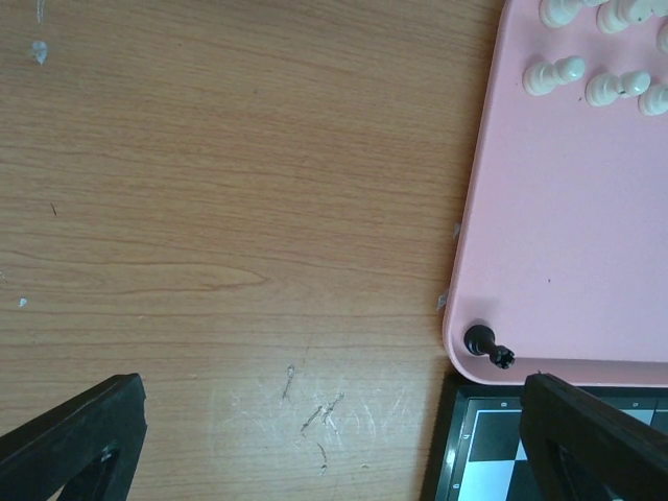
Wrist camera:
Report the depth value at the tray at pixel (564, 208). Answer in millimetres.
228 millimetres

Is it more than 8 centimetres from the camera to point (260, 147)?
yes

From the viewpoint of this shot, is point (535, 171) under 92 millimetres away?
no

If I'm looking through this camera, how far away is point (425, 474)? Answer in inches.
9.7 inches

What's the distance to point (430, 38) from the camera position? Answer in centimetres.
19.7 centimetres

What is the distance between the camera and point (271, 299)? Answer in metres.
0.206 metres

